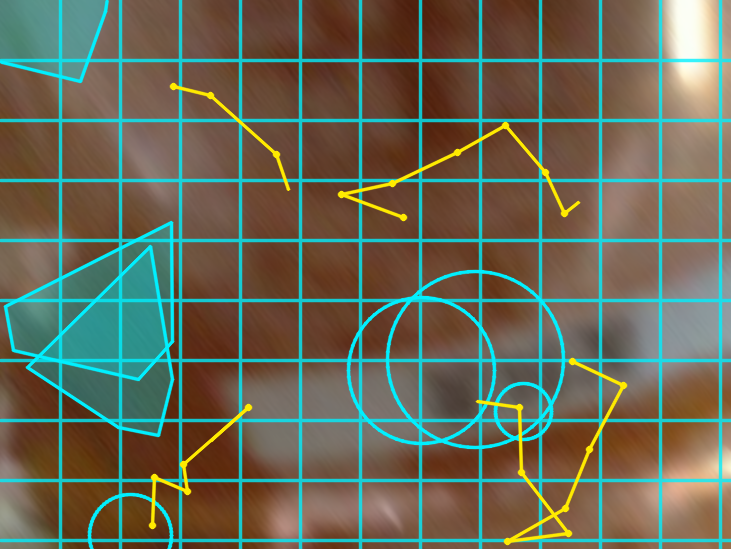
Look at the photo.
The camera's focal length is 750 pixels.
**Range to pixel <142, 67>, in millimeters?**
67

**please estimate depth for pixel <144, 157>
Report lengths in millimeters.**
68

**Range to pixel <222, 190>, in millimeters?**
68

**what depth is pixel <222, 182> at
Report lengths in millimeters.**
68

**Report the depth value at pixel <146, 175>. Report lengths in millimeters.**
68

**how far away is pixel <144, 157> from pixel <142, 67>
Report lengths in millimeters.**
8

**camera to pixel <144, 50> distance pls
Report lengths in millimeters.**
66

